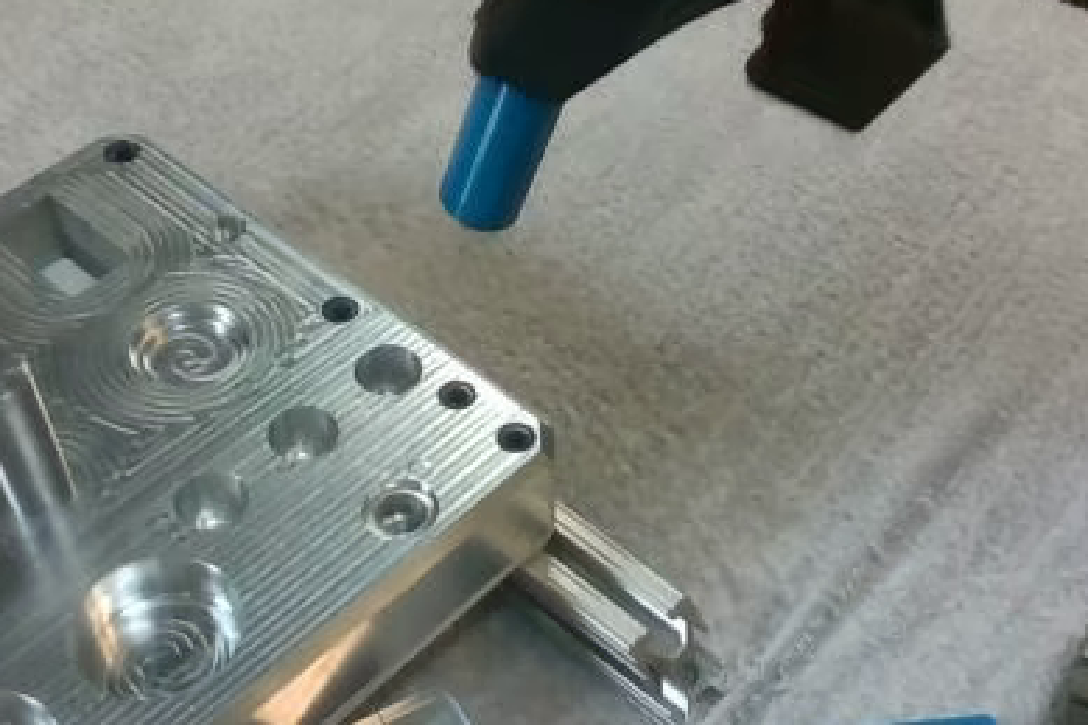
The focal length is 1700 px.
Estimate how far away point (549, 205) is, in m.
0.585
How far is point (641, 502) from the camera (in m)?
0.508
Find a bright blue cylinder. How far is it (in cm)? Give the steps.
Position in the image: (504, 130)
Opposite edges: (457, 143), (535, 173)
Span in pixels = sqrt((535 - 457)^2 + (173 - 143)^2) = 84 px
Actual span ≈ 1.6 cm
Depth = focal length * actual span / span in pixels = 1700 * 1.6 / 84 = 32.4 cm
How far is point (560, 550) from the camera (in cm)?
47.6
